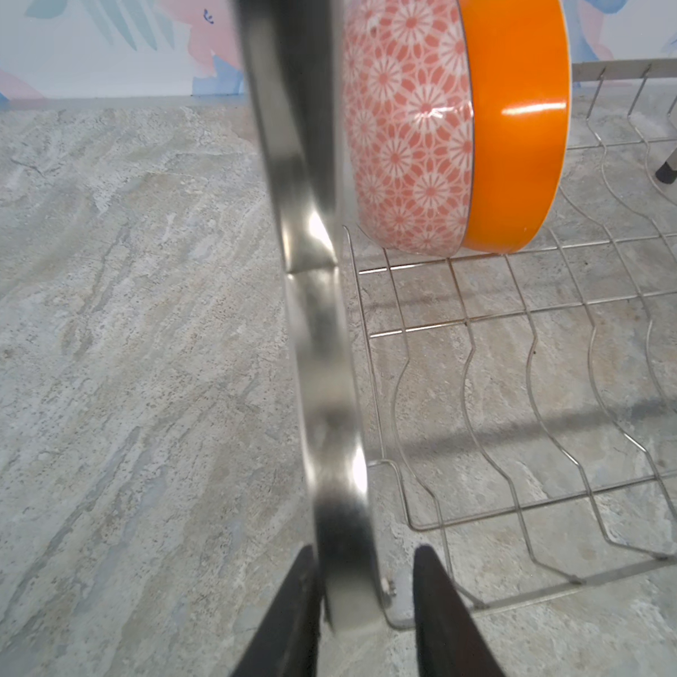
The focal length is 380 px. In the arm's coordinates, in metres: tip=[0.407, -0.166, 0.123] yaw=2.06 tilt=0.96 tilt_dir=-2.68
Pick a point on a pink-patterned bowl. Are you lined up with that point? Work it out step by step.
Pink-patterned bowl: at (400, 134)
Where the gripper would land, going straight down: (367, 567)
Gap right in the image ≈ 0.011 m
Gap up in the image ≈ 0.132 m
Image right, in the arm's axes = (cos(yaw), sin(yaw)) = (cos(2.06), sin(2.06)) = (-0.470, 0.883)
Image up, in the arm's axes = (-sin(yaw), cos(yaw)) = (-0.883, -0.470)
Move = gap right * image right + gap up * image up = 0.011 * (-0.470, 0.883) + 0.132 * (-0.883, -0.470) = (-0.122, -0.052) m
Goal = tip + move = (0.407, -0.166) + (-0.122, -0.052) = (0.285, -0.218) m
Length of the move = sqrt((-0.122)^2 + (-0.052)^2) = 0.133 m
Lined up (within 0.02 m)? 0.133 >= 0.02, so no
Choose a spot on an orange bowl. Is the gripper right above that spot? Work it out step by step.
Orange bowl: at (518, 128)
Where the gripper would land, going straight down: (367, 567)
Gap right in the image ≈ 0.055 m
Gap up in the image ≈ 0.133 m
Image right, in the arm's axes = (cos(yaw), sin(yaw)) = (cos(2.06), sin(2.06)) = (-0.470, 0.883)
Image up, in the arm's axes = (-sin(yaw), cos(yaw)) = (-0.883, -0.470)
Move = gap right * image right + gap up * image up = 0.055 * (-0.470, 0.883) + 0.133 * (-0.883, -0.470) = (-0.143, -0.014) m
Goal = tip + move = (0.407, -0.166) + (-0.143, -0.014) = (0.264, -0.180) m
Length of the move = sqrt((-0.143)^2 + (-0.014)^2) = 0.144 m
Lined up (within 0.02 m)? 0.144 >= 0.02, so no
